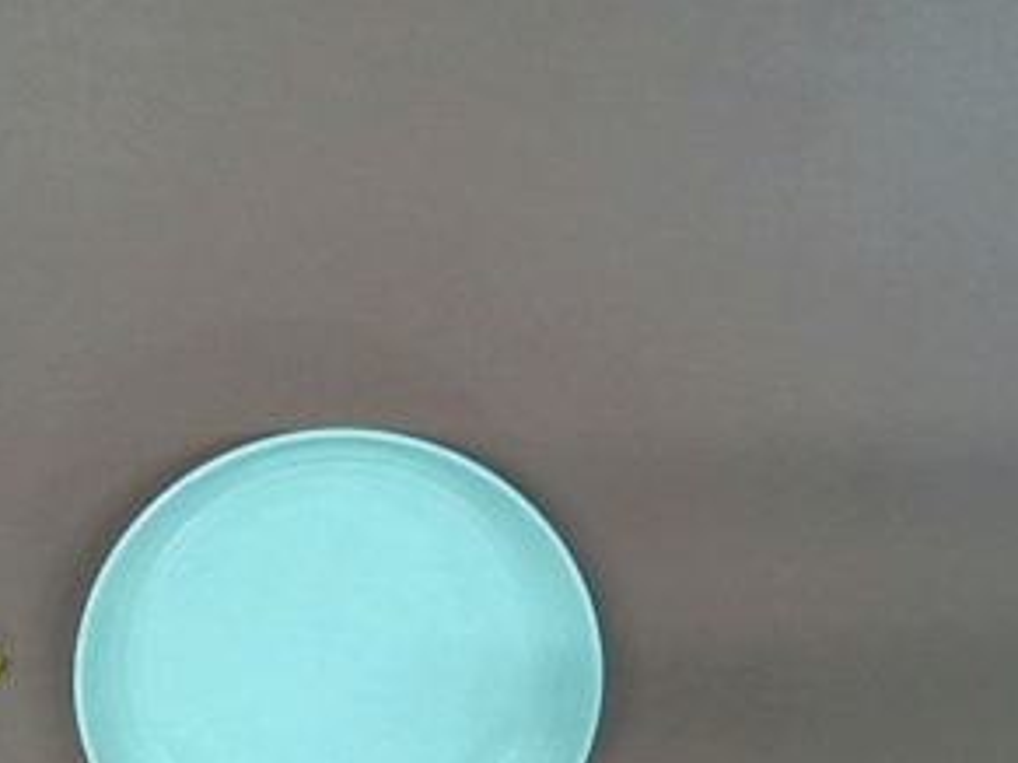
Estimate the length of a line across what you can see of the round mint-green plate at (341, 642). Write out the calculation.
Physical size ≈ 19.8 cm
Edges: (75, 677), (599, 677)
Apparent size = 599 − 75 = 524 px
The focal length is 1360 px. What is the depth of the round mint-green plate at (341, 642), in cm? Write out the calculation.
Distance = focal length × physical size / apparent size = 1360 × 19.8 / 524 = 51.4 cm
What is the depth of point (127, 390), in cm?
50.4
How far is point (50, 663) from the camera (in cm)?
52.7
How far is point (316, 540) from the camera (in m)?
0.517
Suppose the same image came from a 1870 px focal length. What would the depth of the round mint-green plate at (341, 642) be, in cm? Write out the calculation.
Distance = focal length × physical size / apparent size = 1870 × 19.8 / 524 = 70.7 cm
